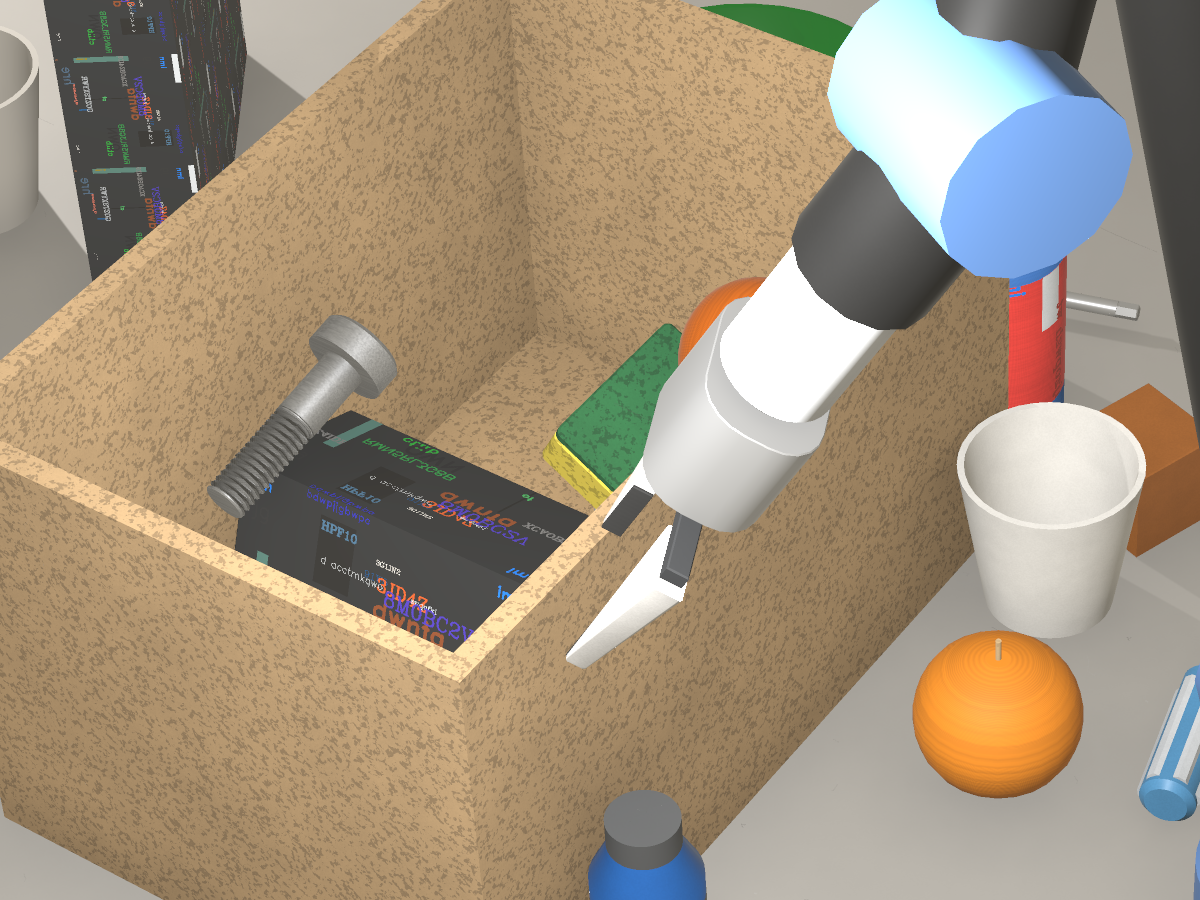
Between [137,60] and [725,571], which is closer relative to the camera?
[725,571]

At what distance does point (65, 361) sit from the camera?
1737 millimetres

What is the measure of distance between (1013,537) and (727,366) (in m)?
0.50

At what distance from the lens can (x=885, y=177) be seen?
4.210 ft

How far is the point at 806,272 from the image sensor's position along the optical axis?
131.7 cm

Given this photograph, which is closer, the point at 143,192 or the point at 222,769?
the point at 222,769

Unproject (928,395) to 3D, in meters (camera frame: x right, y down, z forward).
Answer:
(0.137, -0.023, 1.824)

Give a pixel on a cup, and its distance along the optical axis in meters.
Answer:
(1050, 513), 1.910 meters

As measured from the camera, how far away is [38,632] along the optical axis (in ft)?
5.68

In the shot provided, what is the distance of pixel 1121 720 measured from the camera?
1845 mm

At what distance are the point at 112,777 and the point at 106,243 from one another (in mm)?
362

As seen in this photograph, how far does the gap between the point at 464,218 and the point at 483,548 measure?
211mm

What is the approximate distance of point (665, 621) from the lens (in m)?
1.69

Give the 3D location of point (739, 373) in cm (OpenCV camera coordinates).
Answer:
(4.3, -2.4, 135.3)

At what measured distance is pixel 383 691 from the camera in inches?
63.23

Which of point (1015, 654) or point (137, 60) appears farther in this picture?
point (137, 60)

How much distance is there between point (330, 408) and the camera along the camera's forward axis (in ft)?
6.02

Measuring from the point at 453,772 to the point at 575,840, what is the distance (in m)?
0.10
